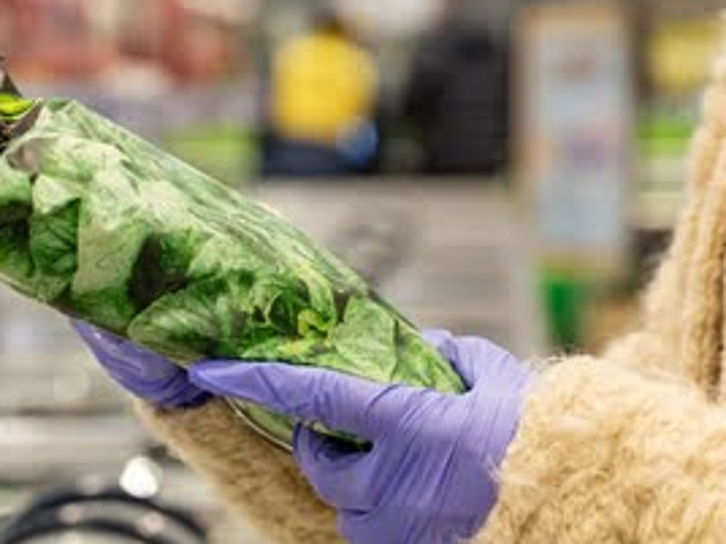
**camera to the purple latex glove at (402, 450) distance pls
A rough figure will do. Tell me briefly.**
Around 1.4 m.

